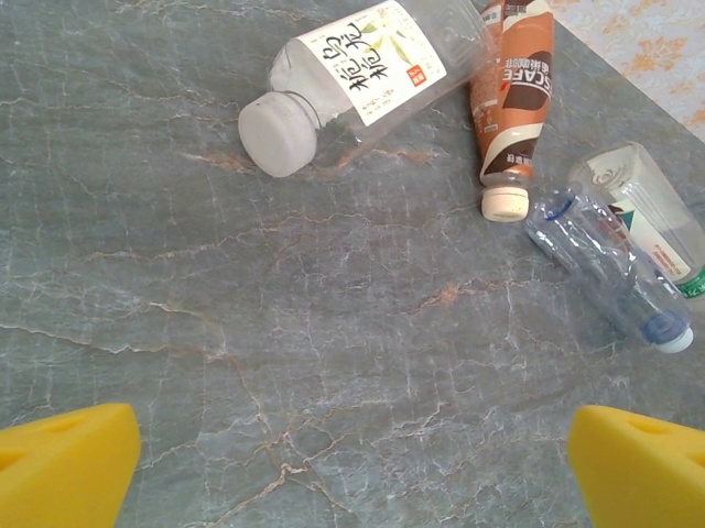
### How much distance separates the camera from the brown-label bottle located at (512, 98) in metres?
0.31 m

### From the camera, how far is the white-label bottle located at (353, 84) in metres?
0.22 m

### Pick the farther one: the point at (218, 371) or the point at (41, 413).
the point at (218, 371)

